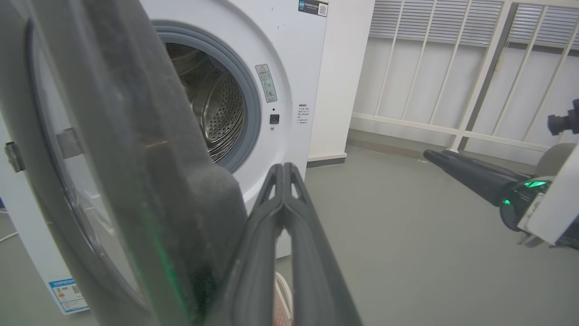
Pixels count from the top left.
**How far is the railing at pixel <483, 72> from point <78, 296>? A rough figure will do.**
2.0m

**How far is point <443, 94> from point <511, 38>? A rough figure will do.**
0.4m

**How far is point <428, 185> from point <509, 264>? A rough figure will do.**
0.5m

